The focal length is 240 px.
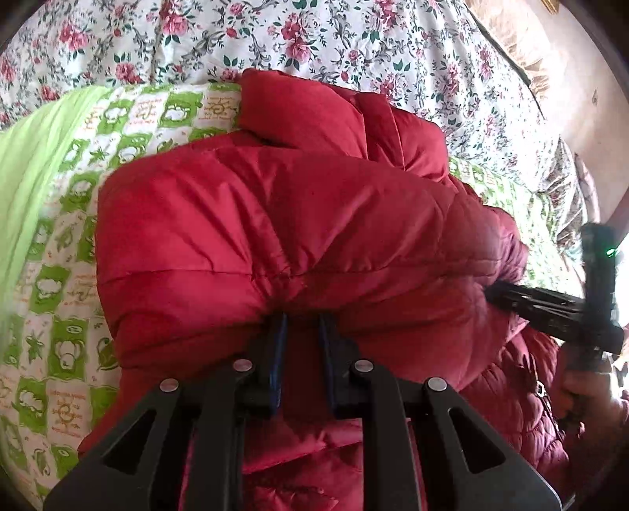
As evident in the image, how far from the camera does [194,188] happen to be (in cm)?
9.5

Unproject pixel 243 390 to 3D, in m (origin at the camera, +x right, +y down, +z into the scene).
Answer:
(-0.019, 0.042, 0.067)

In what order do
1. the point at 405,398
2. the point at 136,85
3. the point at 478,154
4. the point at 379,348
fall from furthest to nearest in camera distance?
1. the point at 478,154
2. the point at 136,85
3. the point at 379,348
4. the point at 405,398

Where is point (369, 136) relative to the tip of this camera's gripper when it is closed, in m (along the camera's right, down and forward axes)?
(0.069, -0.160, 0.092)

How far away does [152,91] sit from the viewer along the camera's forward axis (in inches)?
7.23

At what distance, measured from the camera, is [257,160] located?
0.109m

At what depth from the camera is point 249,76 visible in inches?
7.36

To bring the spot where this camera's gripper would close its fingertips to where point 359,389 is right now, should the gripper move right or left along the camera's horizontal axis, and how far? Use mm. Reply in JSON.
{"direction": "right", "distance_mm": 18}

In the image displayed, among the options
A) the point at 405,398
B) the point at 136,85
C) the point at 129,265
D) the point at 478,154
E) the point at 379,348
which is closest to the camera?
the point at 405,398

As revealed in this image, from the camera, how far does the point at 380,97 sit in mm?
223

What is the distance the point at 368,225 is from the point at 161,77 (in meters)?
0.290

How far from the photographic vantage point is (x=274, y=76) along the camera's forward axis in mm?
189

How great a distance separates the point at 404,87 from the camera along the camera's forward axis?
0.822 ft

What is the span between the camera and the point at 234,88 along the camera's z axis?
21.3cm

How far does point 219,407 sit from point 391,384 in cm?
5.2

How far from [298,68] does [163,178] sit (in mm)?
233

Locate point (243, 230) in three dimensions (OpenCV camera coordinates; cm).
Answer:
(-2.6, -1.2, 10.5)

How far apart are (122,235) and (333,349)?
10.1cm

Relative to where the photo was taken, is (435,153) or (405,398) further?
(435,153)

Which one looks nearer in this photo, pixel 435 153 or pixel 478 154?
pixel 435 153

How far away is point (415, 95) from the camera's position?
0.855 ft

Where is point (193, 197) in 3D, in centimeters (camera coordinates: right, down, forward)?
(-4.7, -2.6, 9.5)

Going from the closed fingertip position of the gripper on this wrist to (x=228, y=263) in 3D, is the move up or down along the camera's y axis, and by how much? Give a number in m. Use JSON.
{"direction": "up", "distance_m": 0.032}

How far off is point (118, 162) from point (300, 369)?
0.239 meters

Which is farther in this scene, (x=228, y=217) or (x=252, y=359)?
(x=228, y=217)

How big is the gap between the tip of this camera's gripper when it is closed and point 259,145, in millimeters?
153

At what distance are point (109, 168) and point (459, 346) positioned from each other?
313 mm
